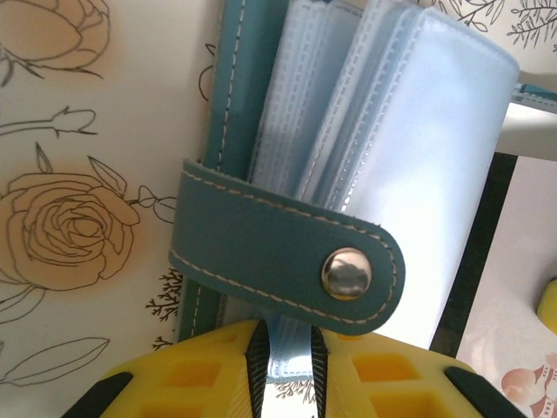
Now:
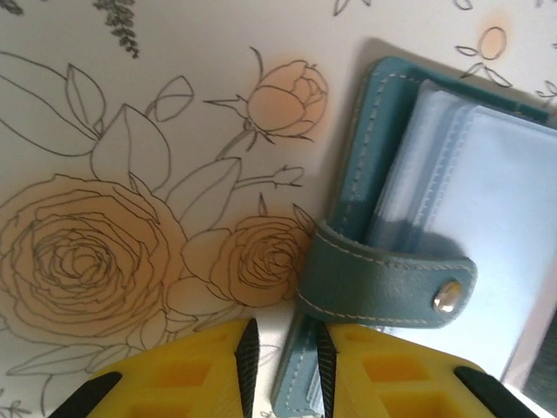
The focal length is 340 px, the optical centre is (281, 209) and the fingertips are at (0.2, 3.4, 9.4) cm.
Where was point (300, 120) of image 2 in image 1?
[77, 48]
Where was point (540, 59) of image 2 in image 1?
out of view
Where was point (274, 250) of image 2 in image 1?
[73, 216]
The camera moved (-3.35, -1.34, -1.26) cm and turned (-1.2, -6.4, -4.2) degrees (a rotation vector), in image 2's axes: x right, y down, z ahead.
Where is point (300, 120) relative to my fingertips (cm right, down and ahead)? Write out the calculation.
In image 1: (77, 48)
Lens distortion: small
Corrected for the turn = (77, 48) rotated by (1.2, 6.4, 4.2) degrees = (136, 36)
Parallax in x = 136 − 300 = -164 px
Pixels from centre = 136 − 281 = -145 px
Depth = (focal length × move right − pixels from centre × move ahead) / parallax = (340 × (-3.35) − (-145) × (-1.26)) / (-164) = (-1139 − 182.7) / (-164) = -1321.7 / (-164) = 8.1 cm
Right of the camera = (x − centre x) × depth / focal length = (300 − 281) × 8.1 / 340 = 0.5 cm
Down from the camera = (y − centre y) × depth / focal length = (120 − 209) × 8.1 / 340 = -2.1 cm
From the fingertips = (right, down, depth) − fingertips = (0.5, -2.1, 8.1) − (0.2, 3.4, 9.4) = (0.3, -5.5, -1.3) cm
Between the fingers? no
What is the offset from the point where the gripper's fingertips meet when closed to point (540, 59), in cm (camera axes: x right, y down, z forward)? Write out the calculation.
In image 1: out of view, so can't triangulate
Estimated depth ≈ 9.5 cm
Right of the camera = (x − centre x) × depth / focal length = (540 − 281) × 9.5 / 340 = 7.2 cm
Down from the camera = (y − centre y) × depth / focal length = (59 − 209) × 9.5 / 340 = -4.2 cm
From the fingertips = (right, down, depth) − fingertips = (7.2, -4.2, 9.5) − (0.2, 3.4, 9.4) = (7.0, -7.6, 0.1) cm
Between the fingers? no
